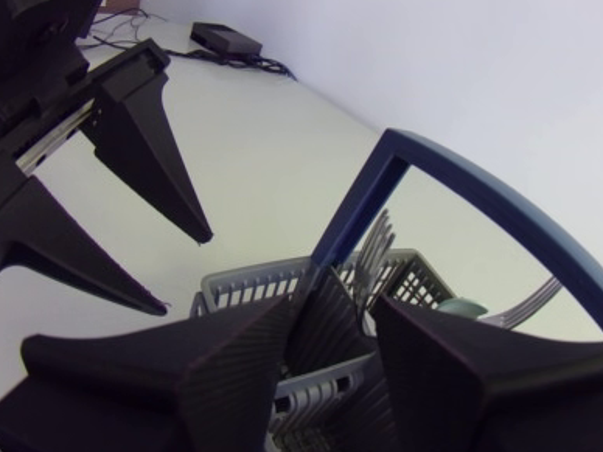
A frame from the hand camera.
The camera sees the point at (291, 152) at a depth of 556 mm.
From the camera's viewpoint, the closer of the point at (491, 97) and the point at (94, 76) is the point at (94, 76).
The actual distance between the point at (134, 295) and the point at (70, 44) is close to 105 mm.
In the real scene, the point at (334, 359) and the point at (291, 152) are separated by 408 mm, point to point.
